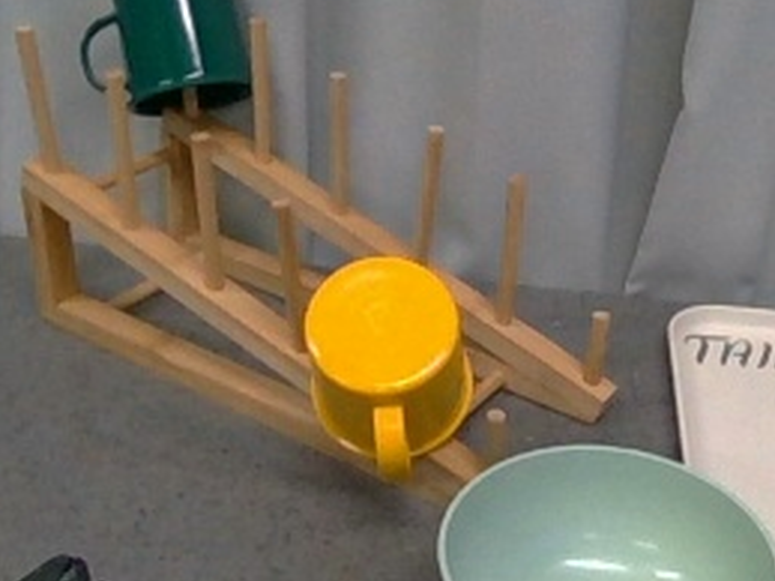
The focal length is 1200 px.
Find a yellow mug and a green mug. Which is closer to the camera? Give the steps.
Yellow mug: pixel (393, 381), depth ≈ 50.4 cm
Green mug: pixel (181, 28), depth ≈ 67.3 cm
Comparison: 50.4 < 67.3
Closer: yellow mug
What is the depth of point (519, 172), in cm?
72.0
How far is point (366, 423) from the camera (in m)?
0.526
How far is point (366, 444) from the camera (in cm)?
54.6
